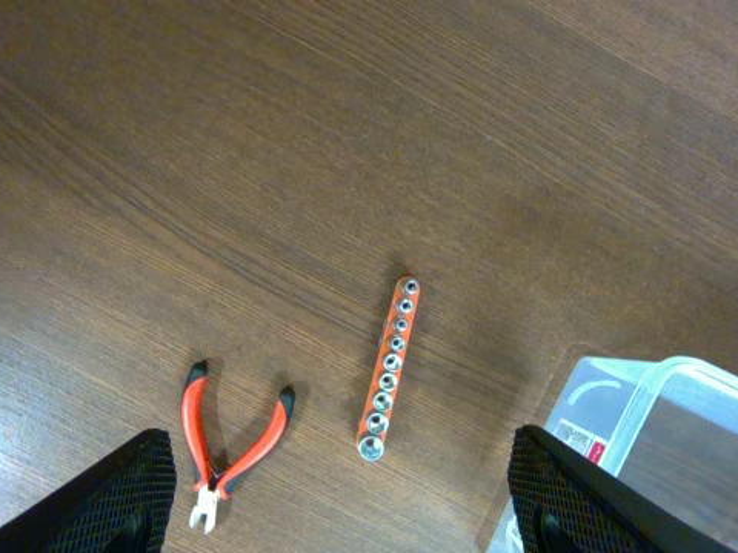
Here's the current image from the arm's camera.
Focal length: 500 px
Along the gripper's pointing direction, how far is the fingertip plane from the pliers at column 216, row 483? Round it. 0.16 m
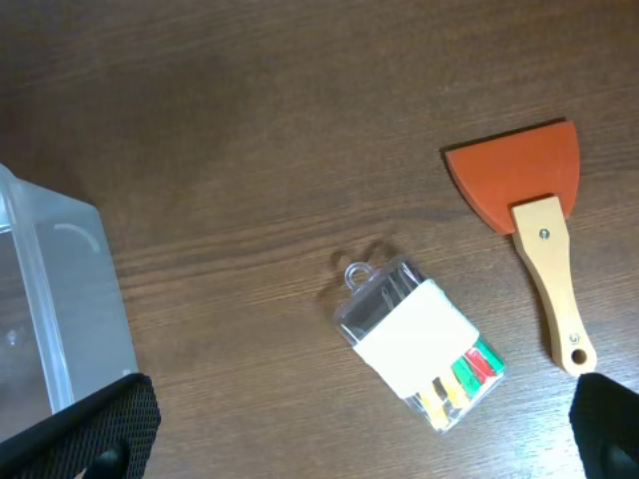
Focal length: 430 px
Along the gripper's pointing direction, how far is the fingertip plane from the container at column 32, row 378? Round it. 0.17 m
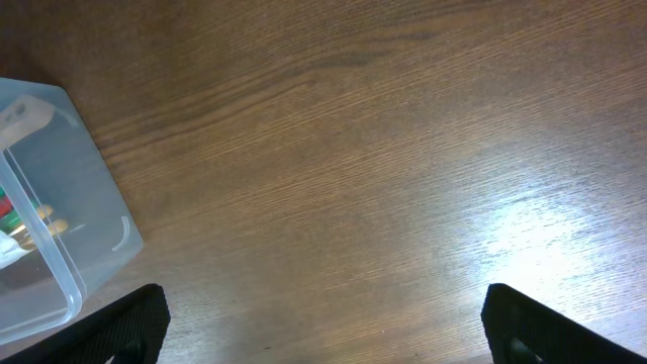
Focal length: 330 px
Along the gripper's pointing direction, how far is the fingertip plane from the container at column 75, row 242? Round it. 0.12 m
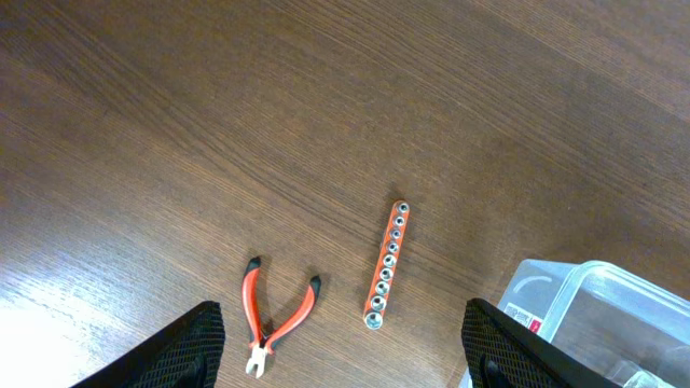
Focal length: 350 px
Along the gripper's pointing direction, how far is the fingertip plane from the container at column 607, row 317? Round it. 0.19 m
